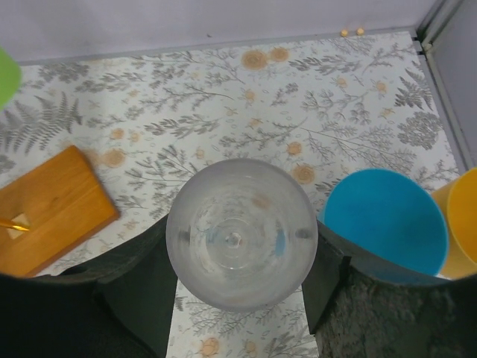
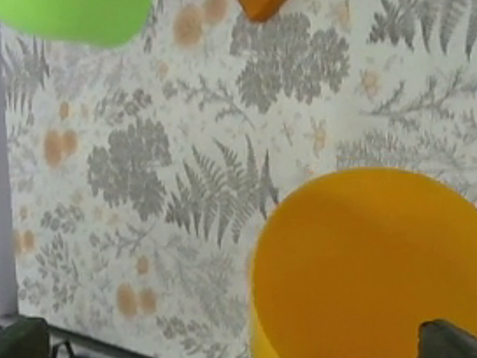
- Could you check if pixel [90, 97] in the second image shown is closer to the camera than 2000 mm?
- yes
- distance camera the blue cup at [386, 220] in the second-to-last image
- 236 mm
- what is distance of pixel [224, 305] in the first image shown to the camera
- 103 mm
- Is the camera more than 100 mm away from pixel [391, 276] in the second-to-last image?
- no
